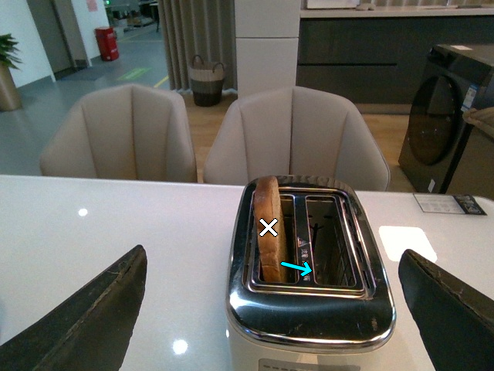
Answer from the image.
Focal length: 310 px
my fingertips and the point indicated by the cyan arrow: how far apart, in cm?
21.1 cm
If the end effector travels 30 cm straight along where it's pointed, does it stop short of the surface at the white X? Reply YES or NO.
NO
